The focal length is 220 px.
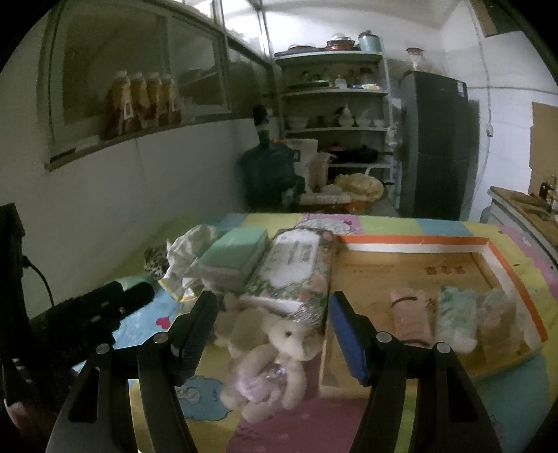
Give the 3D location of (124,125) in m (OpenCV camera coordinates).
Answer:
(-0.363, -0.271, 0.370)

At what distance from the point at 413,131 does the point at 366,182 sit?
926 mm

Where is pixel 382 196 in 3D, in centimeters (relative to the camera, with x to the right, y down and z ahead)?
(65.0, -25.1, 116.9)

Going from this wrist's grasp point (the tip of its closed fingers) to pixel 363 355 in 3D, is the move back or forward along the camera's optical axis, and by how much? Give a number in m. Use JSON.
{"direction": "back", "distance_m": 0.063}

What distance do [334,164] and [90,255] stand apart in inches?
73.55

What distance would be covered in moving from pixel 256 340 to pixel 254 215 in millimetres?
364

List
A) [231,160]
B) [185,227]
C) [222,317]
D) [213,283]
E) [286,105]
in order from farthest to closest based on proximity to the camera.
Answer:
1. [286,105]
2. [231,160]
3. [185,227]
4. [213,283]
5. [222,317]

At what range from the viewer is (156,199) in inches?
20.35

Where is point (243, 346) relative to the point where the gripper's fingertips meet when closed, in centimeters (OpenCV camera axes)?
(-2.8, 5.9, 4.0)

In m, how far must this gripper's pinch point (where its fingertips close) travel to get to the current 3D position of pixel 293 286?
0.075

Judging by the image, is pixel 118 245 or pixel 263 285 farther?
pixel 118 245

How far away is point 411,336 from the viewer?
0.516ft

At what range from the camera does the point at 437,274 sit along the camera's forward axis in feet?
0.789

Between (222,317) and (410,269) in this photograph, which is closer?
(222,317)

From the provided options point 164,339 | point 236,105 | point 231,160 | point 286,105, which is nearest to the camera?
point 164,339

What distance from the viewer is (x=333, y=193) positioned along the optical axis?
1172 millimetres

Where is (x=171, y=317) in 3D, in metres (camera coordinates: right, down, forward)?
(-0.141, 0.109, 0.254)

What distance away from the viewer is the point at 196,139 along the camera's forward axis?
2.198 feet

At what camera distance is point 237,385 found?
5.53 inches

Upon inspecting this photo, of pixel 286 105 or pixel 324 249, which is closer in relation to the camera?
pixel 324 249

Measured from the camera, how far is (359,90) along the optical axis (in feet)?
4.706

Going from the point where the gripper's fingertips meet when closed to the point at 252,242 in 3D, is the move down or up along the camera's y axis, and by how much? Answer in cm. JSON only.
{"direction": "up", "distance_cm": 3.1}

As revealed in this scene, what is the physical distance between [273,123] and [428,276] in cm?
175.2

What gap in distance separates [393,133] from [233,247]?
187.8 cm

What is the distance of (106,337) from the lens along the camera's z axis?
0.288 ft

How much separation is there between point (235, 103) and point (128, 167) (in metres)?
0.973

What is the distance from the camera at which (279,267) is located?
0.749 ft
